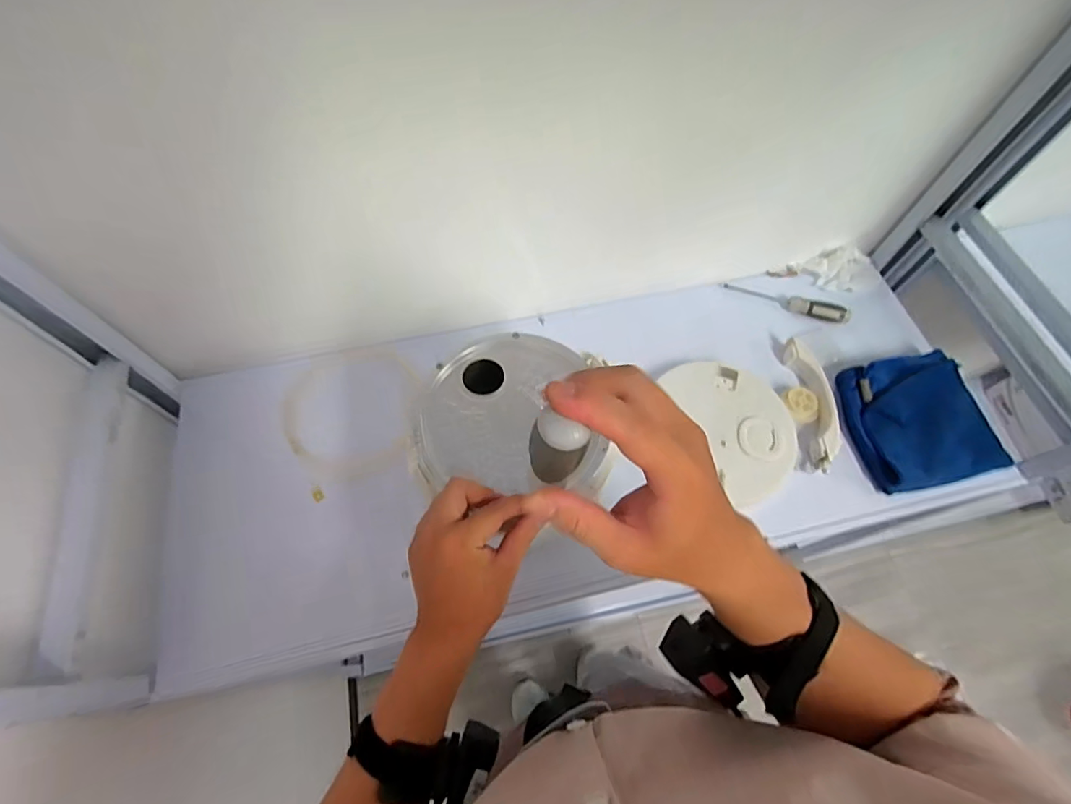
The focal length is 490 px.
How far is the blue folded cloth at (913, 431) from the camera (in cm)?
67.1
